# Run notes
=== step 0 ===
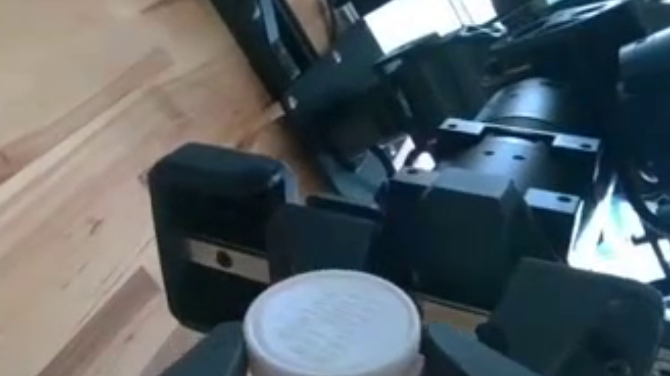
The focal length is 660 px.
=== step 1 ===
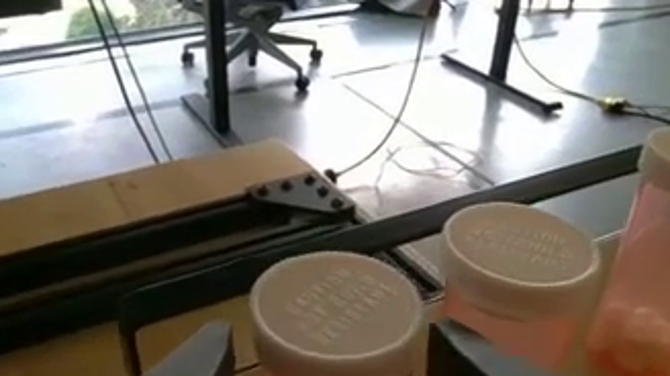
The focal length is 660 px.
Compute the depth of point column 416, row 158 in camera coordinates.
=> about 2.49 m
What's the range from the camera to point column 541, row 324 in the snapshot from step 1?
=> about 0.11 m
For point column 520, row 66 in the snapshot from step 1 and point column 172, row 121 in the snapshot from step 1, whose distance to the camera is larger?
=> point column 520, row 66 in the snapshot from step 1
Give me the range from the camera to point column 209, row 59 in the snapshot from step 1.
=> about 2.52 m
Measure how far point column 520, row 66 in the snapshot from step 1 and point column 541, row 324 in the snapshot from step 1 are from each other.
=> about 3.38 m
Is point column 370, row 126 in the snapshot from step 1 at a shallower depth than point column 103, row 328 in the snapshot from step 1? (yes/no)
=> no
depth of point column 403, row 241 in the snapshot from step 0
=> about 0.19 m
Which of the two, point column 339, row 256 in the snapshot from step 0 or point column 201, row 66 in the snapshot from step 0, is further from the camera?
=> point column 201, row 66 in the snapshot from step 0
